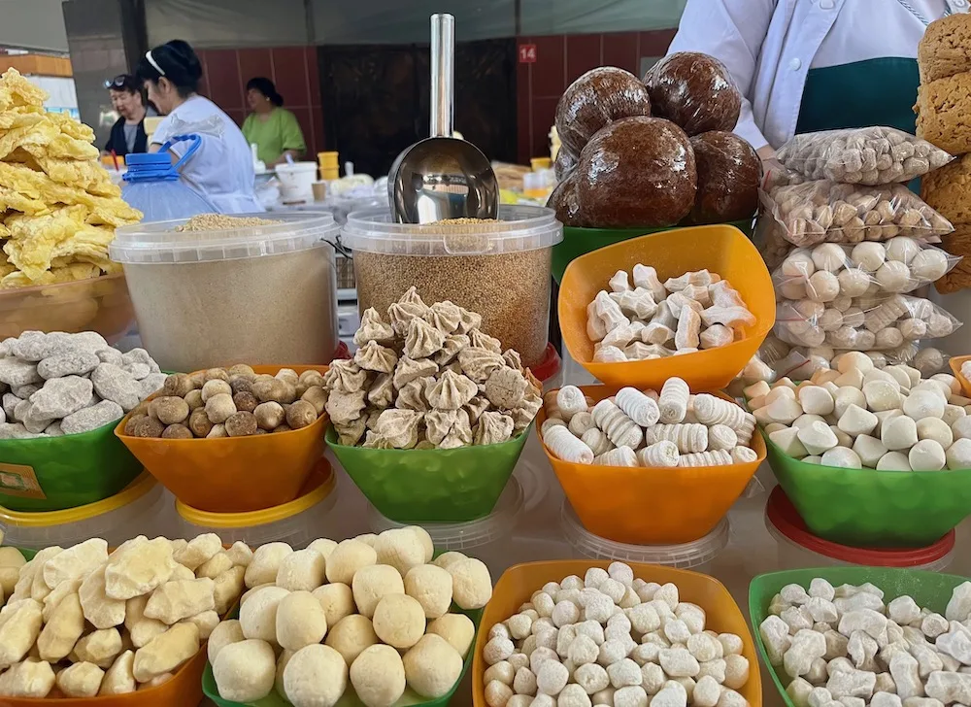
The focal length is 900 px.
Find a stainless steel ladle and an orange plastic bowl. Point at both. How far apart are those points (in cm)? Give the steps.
Stainless steel ladle: pixel (442, 154), depth ~ 89.3 cm
Orange plastic bowl: pixel (651, 492), depth ~ 61.9 cm
Offset in the image plane ~ 33.1 cm
Depth offset = 89.3 - 61.9 = 27.4 cm
Straight-line distance = sqrt(offset in the image plane**2 + depth offset**2) = sqrt(33.1**2 + 27.4**2) = 43.0 cm
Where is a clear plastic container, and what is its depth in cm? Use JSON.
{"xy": [234, 291], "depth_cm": 78.0}
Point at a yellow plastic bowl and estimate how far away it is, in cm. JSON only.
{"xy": [670, 264], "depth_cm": 83.6}
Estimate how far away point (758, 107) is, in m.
1.021
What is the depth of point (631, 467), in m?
0.614
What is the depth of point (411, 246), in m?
0.770
